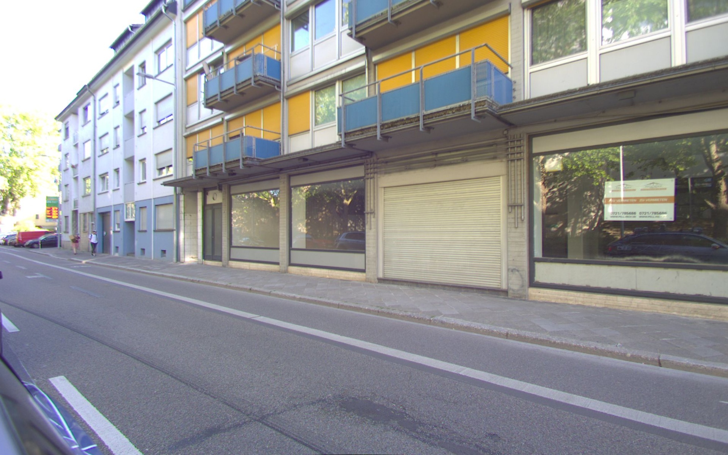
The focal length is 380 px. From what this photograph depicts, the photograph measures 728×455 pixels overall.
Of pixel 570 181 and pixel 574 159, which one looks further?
pixel 570 181

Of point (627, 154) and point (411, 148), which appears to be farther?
point (411, 148)

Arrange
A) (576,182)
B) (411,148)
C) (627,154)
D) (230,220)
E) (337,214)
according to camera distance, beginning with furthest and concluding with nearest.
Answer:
(337,214) > (230,220) > (576,182) > (411,148) > (627,154)

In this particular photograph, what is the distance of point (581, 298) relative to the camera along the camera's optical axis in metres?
7.18

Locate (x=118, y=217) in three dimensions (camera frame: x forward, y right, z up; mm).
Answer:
(25574, -16229, 596)

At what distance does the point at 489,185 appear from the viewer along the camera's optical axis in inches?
333

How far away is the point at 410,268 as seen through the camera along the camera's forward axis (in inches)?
385

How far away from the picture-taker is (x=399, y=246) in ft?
32.9

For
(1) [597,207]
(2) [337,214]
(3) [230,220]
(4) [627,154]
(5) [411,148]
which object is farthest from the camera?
(2) [337,214]

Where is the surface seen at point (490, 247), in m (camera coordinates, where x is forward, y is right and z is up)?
(8.40, 2.92, -0.45)

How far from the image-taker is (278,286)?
1057 centimetres

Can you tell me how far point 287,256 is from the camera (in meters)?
13.1

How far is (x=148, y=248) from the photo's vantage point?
849 inches

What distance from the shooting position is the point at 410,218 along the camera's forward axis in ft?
32.2

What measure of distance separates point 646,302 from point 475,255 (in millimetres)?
3182

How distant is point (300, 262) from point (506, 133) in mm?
7579

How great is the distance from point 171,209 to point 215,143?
213 inches

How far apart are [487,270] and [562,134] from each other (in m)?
3.12

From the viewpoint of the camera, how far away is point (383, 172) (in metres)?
10.4

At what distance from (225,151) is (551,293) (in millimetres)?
10829

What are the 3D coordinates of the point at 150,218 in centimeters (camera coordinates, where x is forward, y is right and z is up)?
(2137, -1173, 42)

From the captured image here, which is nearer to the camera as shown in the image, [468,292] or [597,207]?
[468,292]

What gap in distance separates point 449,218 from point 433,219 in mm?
434
